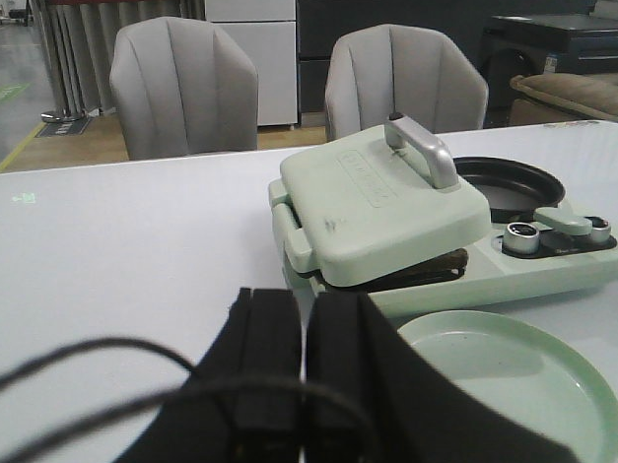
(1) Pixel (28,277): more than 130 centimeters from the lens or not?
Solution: Nope
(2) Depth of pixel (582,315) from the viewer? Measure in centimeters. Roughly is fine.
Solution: 50
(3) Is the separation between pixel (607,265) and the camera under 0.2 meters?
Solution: Nope
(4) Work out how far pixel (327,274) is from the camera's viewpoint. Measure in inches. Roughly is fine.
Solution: 17
